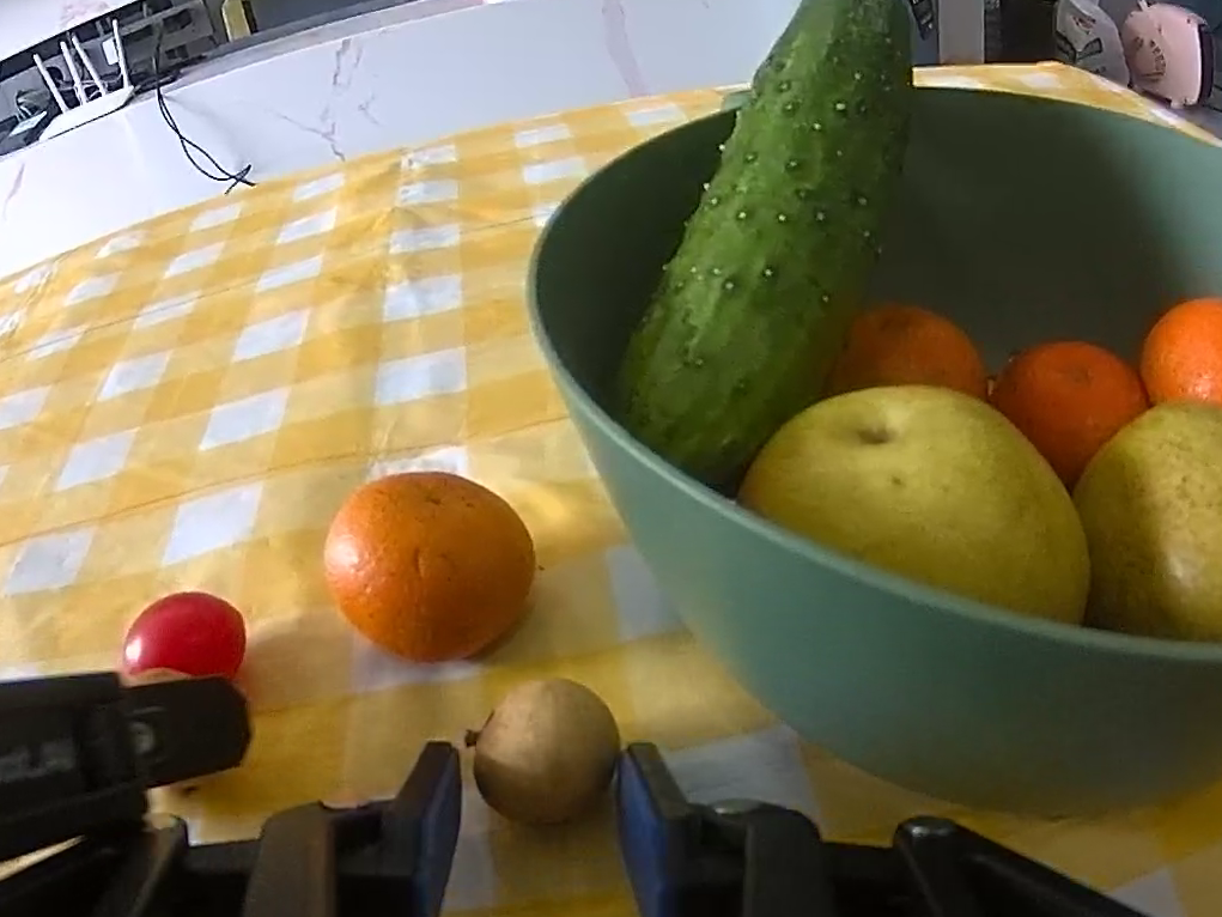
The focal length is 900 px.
### What's the 3D distance the small red fruit seen at <183, 633> to the small pale round fruit seen at <549, 741>?
[A] 10 cm
[B] 6 cm
A

### The bowl or the small pale round fruit seen at <549, 741>, farther from camera?
[A] the small pale round fruit
[B] the bowl
B

### is the small pale round fruit seen at <549, 741> thinner than 4.5 cm across
[A] Yes
[B] No
A

